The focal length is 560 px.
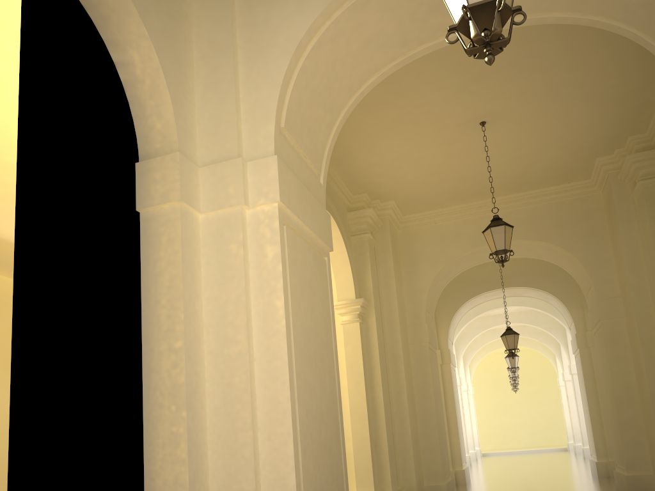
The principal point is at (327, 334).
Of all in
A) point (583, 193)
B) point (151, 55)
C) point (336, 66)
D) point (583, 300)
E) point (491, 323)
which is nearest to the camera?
point (151, 55)

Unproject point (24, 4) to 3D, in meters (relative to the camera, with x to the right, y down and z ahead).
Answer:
(-2.11, -2.30, 3.90)

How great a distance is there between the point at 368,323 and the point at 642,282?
206 inches

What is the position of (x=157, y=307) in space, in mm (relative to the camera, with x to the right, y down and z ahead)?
(-1381, -219, 4539)

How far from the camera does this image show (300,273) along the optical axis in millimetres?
5100

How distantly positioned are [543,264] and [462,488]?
6928 millimetres

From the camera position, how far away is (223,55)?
200 inches

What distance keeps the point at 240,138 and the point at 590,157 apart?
8.61m

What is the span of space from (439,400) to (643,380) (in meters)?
4.33

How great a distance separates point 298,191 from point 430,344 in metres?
8.41

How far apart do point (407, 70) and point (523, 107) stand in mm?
2349

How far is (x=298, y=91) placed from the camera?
5.26m

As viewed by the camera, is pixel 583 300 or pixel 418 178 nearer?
pixel 418 178

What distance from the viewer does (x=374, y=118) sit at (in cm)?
905

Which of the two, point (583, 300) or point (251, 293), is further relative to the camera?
point (583, 300)

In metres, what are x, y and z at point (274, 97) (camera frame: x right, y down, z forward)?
(-0.47, -2.10, 4.97)

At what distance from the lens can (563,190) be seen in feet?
39.9

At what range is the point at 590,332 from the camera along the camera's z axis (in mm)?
15711

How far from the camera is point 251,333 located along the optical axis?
4641 millimetres

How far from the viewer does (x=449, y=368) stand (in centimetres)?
1693

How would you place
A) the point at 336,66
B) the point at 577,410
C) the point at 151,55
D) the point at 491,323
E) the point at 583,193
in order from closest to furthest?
1. the point at 151,55
2. the point at 336,66
3. the point at 583,193
4. the point at 577,410
5. the point at 491,323

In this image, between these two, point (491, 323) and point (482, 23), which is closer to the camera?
point (482, 23)

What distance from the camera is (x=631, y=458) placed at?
36.4 ft
